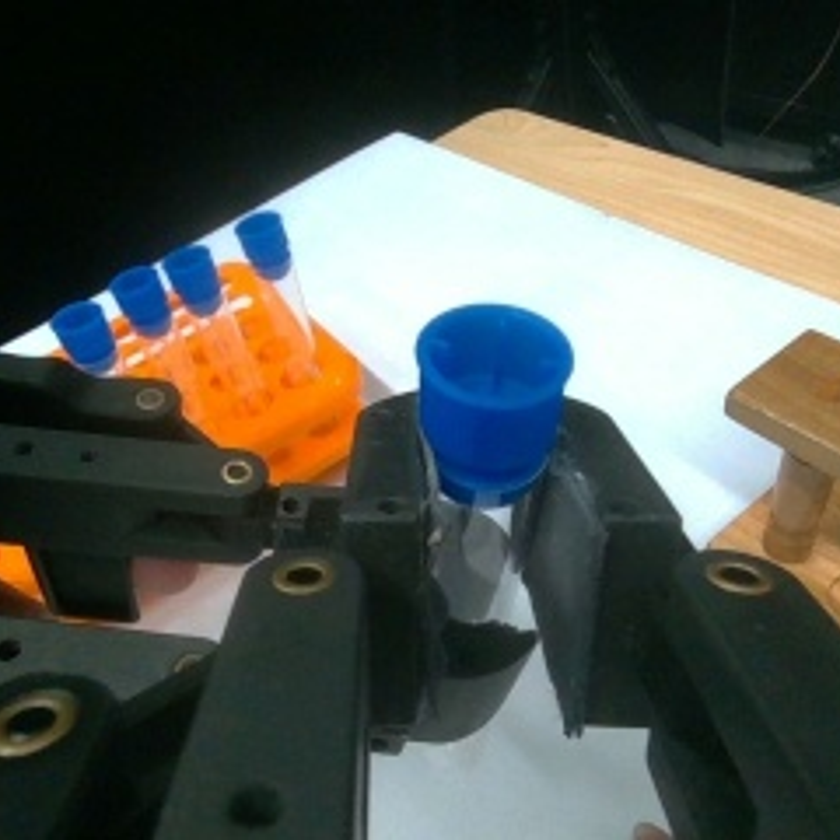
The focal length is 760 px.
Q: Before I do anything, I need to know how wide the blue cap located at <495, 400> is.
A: To grasp the blue cap located at <495, 400>, the gripper must open about 0.012 metres.
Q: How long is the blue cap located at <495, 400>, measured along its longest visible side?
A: The estimated length of the blue cap located at <495, 400> is 0.020 metres.
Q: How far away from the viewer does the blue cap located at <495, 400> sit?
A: The distance from the camera to the blue cap located at <495, 400> is 0.066 metres.
